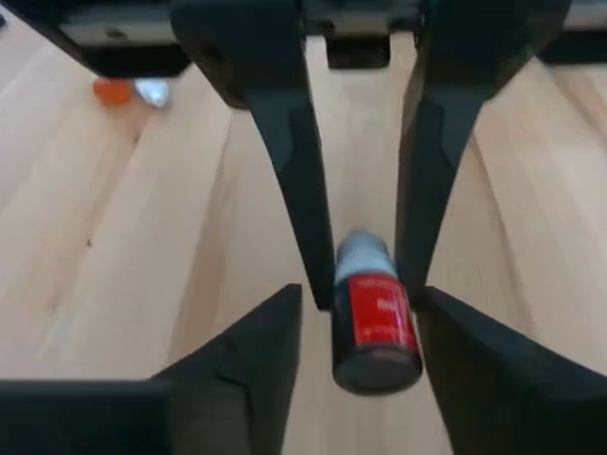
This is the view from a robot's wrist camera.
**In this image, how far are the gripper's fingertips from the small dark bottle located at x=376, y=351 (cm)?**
2.9 cm

